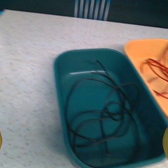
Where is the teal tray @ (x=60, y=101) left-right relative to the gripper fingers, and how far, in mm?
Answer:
Close to 34 millimetres left.
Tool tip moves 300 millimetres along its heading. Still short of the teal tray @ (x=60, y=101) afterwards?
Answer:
No.
